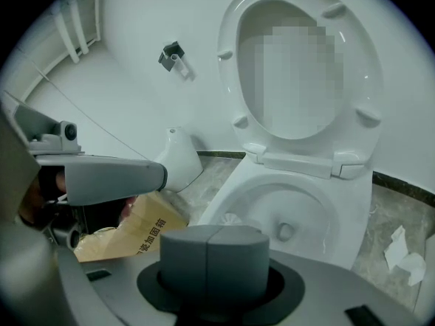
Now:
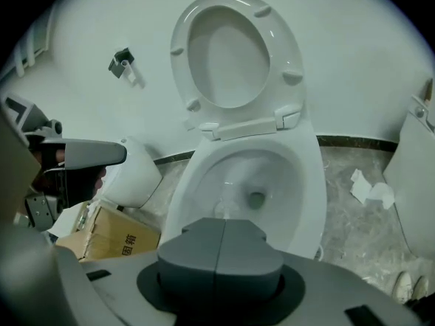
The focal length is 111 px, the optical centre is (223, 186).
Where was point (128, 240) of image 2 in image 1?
[158, 223]
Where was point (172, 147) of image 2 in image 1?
[217, 143]
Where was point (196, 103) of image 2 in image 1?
[243, 120]
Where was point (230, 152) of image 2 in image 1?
[271, 181]
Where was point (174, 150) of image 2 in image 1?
[219, 146]
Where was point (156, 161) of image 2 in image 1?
[199, 153]
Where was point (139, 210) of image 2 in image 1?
[175, 194]
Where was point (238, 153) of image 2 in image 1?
[280, 184]
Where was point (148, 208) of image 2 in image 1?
[184, 195]
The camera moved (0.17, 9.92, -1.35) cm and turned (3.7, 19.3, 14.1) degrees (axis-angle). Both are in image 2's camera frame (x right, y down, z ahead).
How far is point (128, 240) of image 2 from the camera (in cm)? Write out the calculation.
Same point in image 1: (158, 223)
Lens distortion: too large to triangulate
Depth ~ 50.8 cm
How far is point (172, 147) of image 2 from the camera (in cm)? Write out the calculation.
Same point in image 1: (217, 143)
Lens distortion: small
Corrected for the turn = (217, 143) rotated by (-3.7, -19.3, -14.1) degrees = (168, 155)
Shift in y = 155 - 147 = 8 px, too small to triangulate
Depth ~ 109.0 cm
